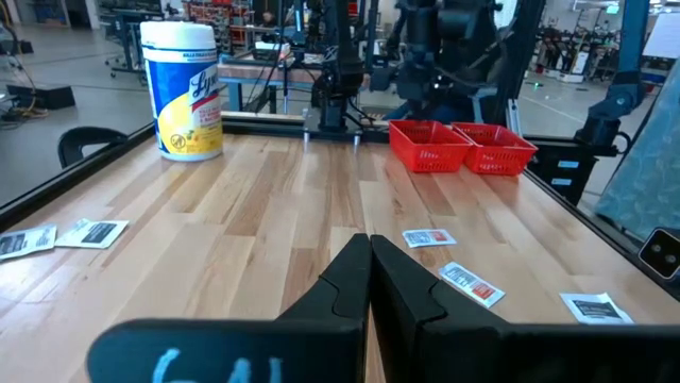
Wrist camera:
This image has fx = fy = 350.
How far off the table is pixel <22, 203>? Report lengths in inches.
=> 0.6 inches
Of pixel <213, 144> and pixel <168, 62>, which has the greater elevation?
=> Pixel <168, 62>
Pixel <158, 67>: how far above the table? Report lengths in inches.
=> 6.0 inches
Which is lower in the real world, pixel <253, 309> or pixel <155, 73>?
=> Pixel <253, 309>
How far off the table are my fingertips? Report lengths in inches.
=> 6.7 inches
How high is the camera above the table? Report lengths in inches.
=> 9.3 inches
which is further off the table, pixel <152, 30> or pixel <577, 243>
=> Pixel <152, 30>
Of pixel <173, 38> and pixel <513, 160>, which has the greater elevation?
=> Pixel <173, 38>
